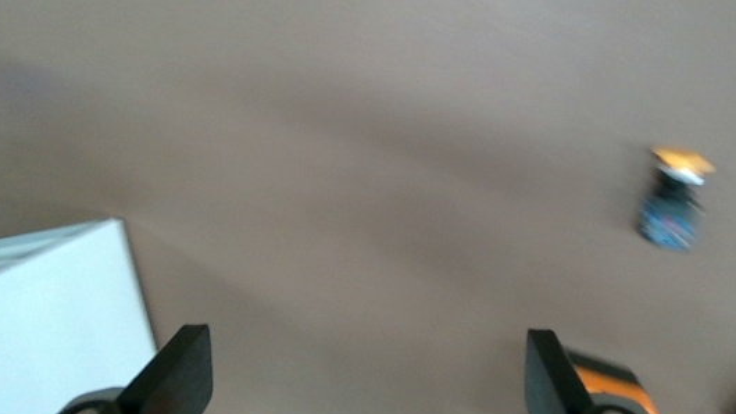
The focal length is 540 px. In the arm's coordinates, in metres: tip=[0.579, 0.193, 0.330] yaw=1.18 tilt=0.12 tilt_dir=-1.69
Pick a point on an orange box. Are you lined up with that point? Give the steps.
Orange box: pixel (617, 382)
Where the gripper would land: (436, 158)
Offset right in the picture ≈ 0.162 m
Offset up in the picture ≈ -0.199 m
Picture right, in the arm's axes = (cos(yaw), sin(yaw)) = (cos(1.18), sin(1.18)) = (0.381, 0.925)
Picture up, in the arm's axes = (-sin(yaw), cos(yaw)) = (-0.925, 0.381)
Move = offset right × picture right + offset up × picture up = 0.162 × (0.381, 0.925) + (-0.199) × (-0.925, 0.381) = (0.246, 0.074) m
Target = tip + move = (0.579, 0.193) + (0.246, 0.074) = (0.825, 0.267) m
Length of the move = √(0.246² + 0.074²) = 0.257 m
Lined up (within 0.02 m)? 0.257 ≥ 0.02, so no
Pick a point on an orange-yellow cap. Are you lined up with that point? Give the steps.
Orange-yellow cap: pixel (683, 160)
Where the gripper would land: (436, 158)
Offset right in the picture ≈ 0.206 m
Offset up in the picture ≈ 0.003 m
Picture right, in the arm's axes = (cos(yaw), sin(yaw)) = (cos(1.18), sin(1.18)) = (0.381, 0.925)
Picture up, in the arm's axes = (-sin(yaw), cos(yaw)) = (-0.925, 0.381)
Move = offset right × picture right + offset up × picture up = 0.206 × (0.381, 0.925) + 0.003 × (-0.925, 0.381) = (0.076, 0.192) m
Target = tip + move = (0.579, 0.193) + (0.076, 0.192) = (0.655, 0.385) m
Length of the move = √(0.076² + 0.192²) = 0.206 m
Lined up (within 0.02 m)? 0.206 ≥ 0.02, so no
